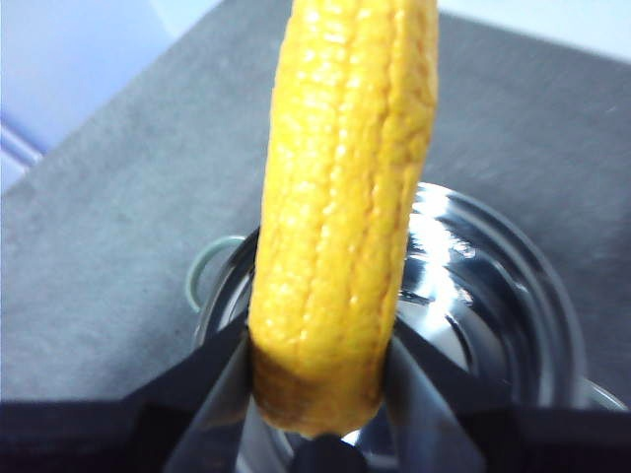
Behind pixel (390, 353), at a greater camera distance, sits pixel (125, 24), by 42 inches.
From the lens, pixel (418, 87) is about 4 inches away.
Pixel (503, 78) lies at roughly 20 inches from the camera.
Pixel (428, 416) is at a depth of 4 inches.
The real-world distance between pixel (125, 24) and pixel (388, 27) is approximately 51 inches.
